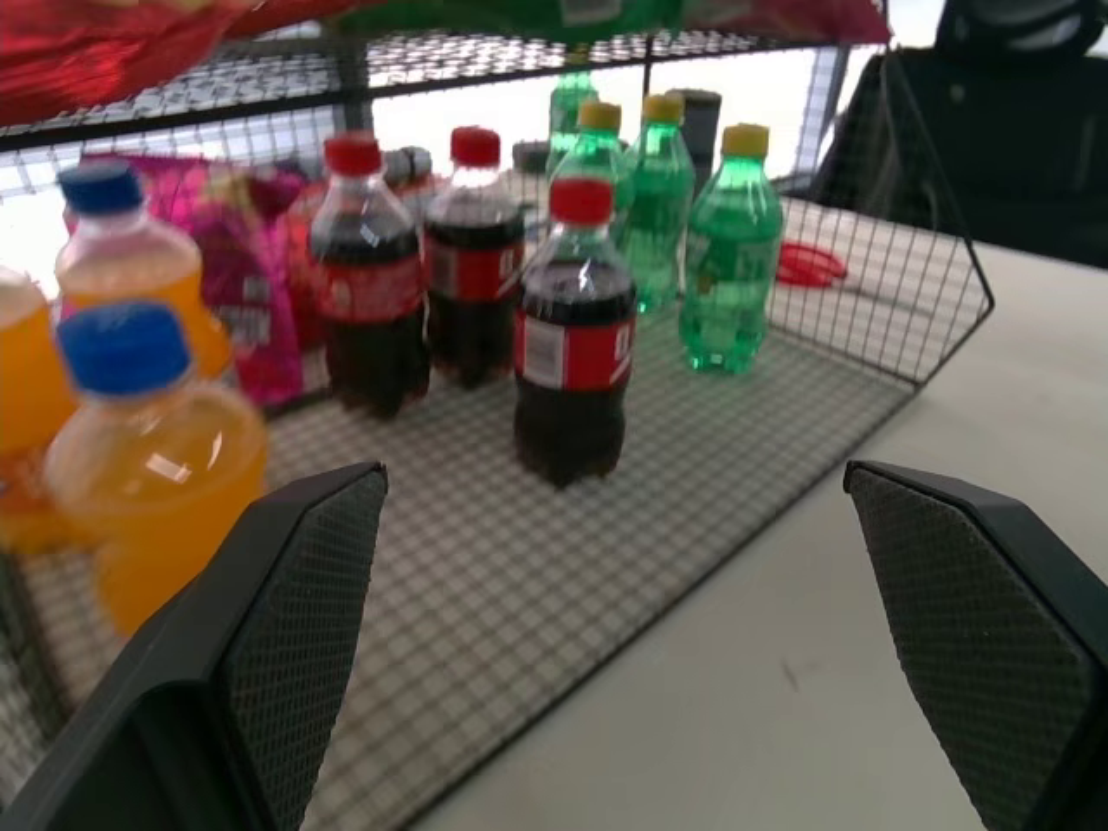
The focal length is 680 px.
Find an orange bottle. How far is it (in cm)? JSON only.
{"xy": [125, 255], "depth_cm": 28.8}
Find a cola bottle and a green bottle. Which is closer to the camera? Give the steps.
Cola bottle: at (575, 319), depth ~ 31.6 cm
Green bottle: at (733, 246), depth ~ 42.4 cm
Depths: 31.6 < 42.4
Closer: cola bottle
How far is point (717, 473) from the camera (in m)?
0.386
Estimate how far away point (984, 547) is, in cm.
7.1
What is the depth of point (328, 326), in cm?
38.0
